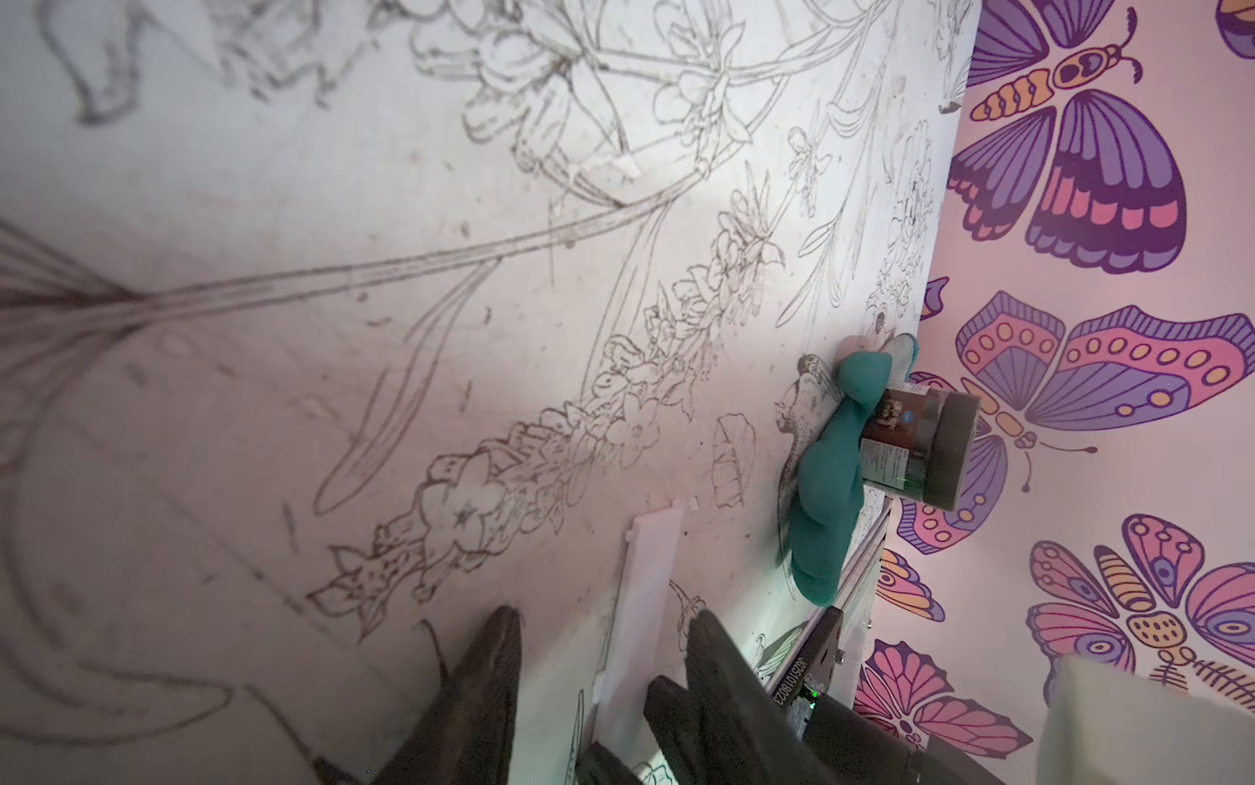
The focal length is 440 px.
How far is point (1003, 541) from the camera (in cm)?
43.1
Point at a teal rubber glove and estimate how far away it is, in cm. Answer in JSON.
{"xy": [825, 508], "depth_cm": 20.7}
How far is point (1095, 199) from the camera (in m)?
0.361
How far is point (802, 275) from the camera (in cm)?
18.6
